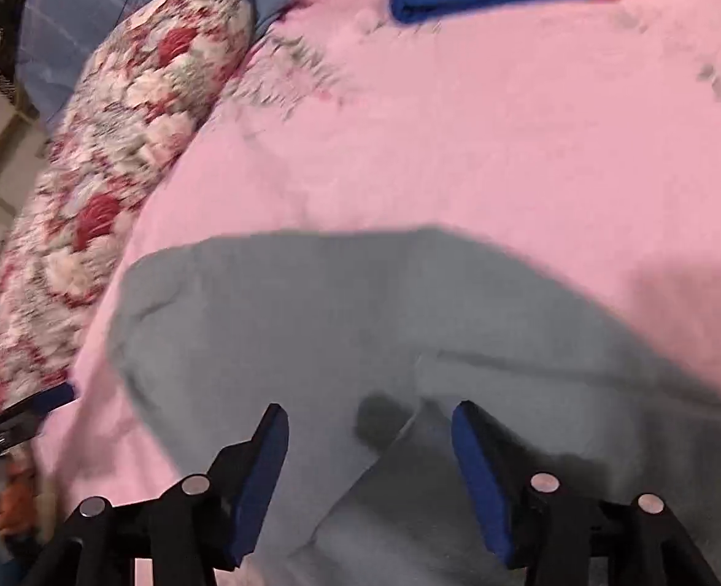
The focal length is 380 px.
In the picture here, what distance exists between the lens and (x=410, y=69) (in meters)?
0.250

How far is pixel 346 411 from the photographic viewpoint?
0.147 metres

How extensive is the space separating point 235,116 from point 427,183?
1.029 feet

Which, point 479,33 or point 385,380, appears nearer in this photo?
point 385,380

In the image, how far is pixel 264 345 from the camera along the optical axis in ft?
0.619

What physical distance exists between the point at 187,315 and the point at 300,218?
0.341 feet

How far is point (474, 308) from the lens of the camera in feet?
0.422

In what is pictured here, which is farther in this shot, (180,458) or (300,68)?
(300,68)

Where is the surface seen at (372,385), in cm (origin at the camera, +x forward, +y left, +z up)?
(14.4, -0.5, -3.6)

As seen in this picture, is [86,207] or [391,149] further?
[86,207]

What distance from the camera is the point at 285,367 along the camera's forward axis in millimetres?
175

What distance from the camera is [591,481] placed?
86 mm

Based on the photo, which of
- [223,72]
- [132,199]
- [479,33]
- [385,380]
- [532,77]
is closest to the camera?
[385,380]

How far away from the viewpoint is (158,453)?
20.8 centimetres

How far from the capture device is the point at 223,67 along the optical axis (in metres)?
0.472

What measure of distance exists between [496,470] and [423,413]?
0.053 meters

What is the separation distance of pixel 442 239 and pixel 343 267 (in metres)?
0.048

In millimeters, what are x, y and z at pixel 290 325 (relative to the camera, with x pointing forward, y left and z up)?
(180, 34, -16)

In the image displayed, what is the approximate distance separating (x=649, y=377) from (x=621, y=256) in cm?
5.3

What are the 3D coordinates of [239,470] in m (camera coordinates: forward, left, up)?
(0.080, 0.030, -0.042)

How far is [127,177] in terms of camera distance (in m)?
0.411

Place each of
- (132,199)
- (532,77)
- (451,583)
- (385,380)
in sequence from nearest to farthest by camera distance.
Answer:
1. (451,583)
2. (385,380)
3. (532,77)
4. (132,199)

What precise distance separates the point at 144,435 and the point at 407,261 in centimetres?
22.3
